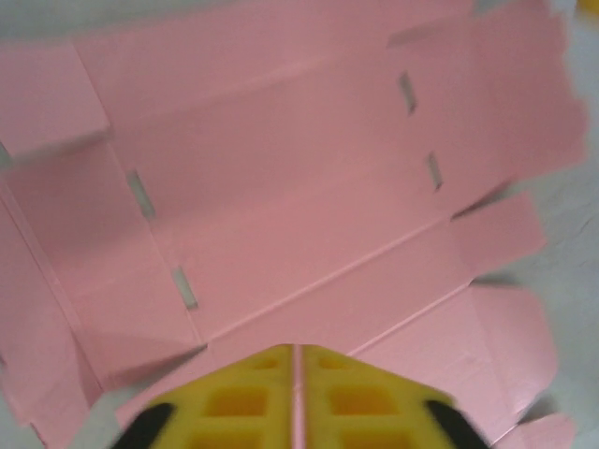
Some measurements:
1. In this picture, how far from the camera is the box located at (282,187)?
180 millimeters
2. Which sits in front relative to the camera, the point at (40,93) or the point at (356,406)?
The point at (356,406)
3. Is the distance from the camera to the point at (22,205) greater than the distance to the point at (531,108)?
No
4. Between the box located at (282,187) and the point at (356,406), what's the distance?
122 millimeters
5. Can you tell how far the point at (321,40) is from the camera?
185 millimeters
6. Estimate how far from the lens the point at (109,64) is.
155 millimeters
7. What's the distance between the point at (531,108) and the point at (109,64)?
240 millimeters
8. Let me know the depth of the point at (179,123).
165 millimeters
